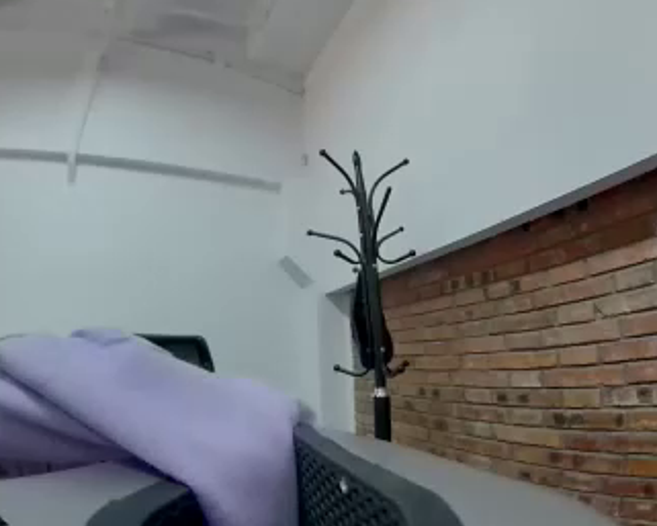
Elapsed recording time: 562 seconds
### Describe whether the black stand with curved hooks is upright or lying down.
Upright

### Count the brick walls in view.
One brick wall

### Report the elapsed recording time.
The elapsed recording time is 562 seconds.

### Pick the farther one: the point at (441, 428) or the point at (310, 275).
The point at (310, 275)

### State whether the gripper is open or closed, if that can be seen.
I can't tell whether the gripper is open or closed from this photo.

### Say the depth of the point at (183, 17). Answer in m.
1.66 m

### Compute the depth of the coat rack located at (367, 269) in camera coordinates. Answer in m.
0.91 m

